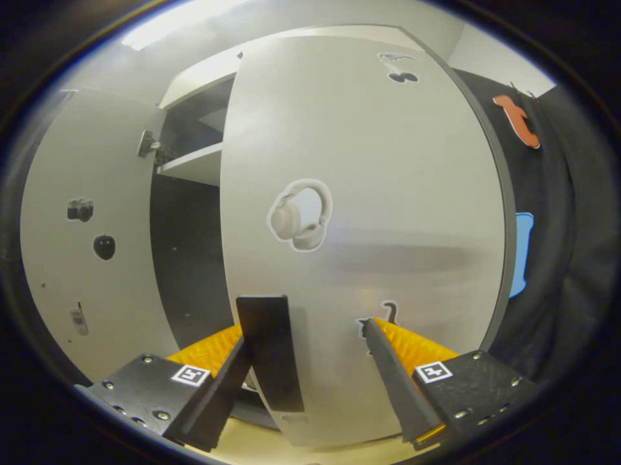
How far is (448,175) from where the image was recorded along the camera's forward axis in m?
0.130

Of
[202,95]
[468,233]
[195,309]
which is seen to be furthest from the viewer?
[195,309]

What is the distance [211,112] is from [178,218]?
10.91 inches

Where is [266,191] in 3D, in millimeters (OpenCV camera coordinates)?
(-33, -35, 152)

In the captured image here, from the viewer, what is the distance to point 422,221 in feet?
0.440

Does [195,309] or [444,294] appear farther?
[195,309]

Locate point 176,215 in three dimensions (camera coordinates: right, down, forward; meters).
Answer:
(-0.276, -0.042, 0.366)

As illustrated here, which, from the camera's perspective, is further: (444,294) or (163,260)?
(163,260)

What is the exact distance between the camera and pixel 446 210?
0.430 feet

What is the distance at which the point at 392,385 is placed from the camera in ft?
0.236

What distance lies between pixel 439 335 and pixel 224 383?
162mm

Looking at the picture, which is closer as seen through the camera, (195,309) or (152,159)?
(152,159)

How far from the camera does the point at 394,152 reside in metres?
0.137

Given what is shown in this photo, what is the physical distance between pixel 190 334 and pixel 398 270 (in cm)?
44.9

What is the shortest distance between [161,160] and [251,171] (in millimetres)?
310

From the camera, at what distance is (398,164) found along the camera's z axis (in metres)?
0.137

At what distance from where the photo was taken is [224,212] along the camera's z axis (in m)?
0.157

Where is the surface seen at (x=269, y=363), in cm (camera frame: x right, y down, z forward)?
(-2.9, 10.3, 11.6)

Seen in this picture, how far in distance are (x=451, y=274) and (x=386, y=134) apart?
0.431 feet

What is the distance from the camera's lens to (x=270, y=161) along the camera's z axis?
15.2 cm

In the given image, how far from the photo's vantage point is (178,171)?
0.332 meters

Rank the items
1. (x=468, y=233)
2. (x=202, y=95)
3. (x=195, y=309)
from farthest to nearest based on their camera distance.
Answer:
(x=195, y=309) → (x=202, y=95) → (x=468, y=233)

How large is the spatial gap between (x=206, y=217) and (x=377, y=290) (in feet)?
1.462
